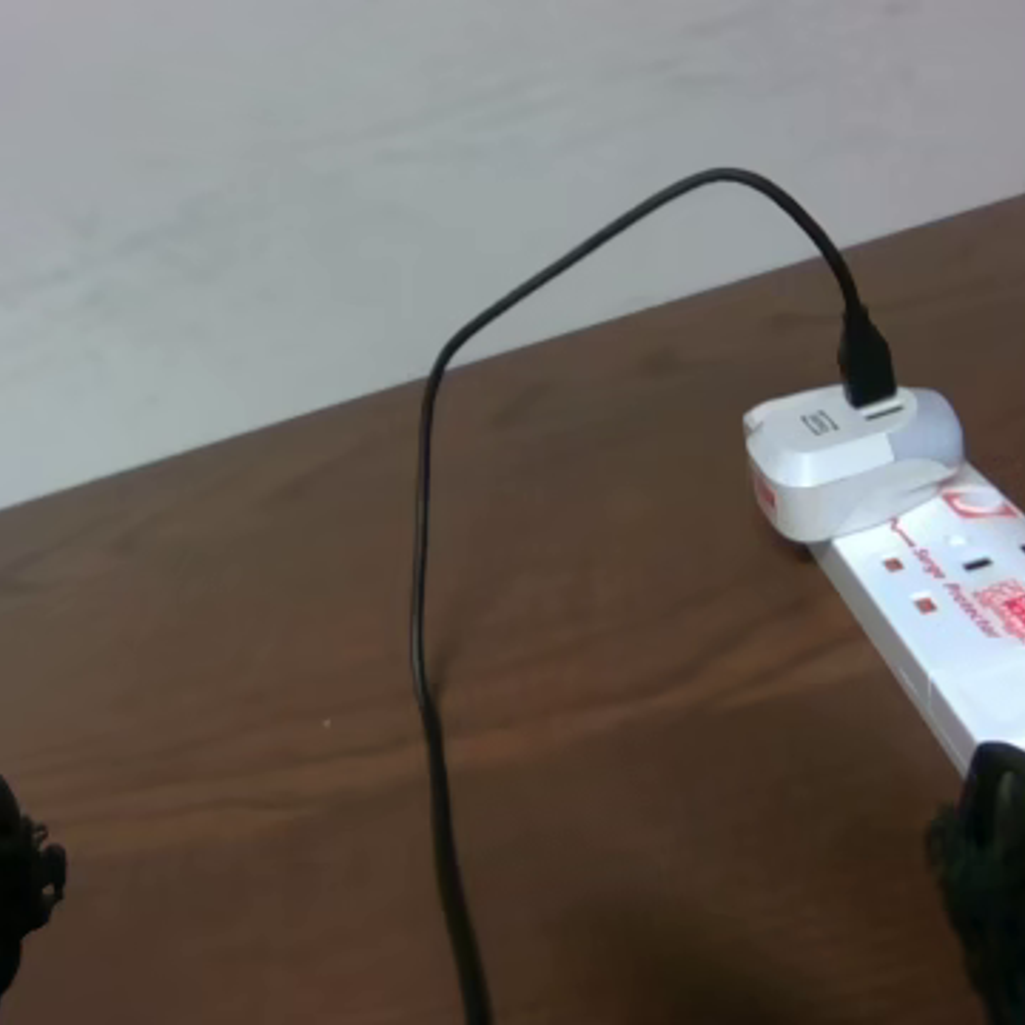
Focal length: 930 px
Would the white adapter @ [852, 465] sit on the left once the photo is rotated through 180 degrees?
yes

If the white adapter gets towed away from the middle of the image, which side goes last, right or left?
left

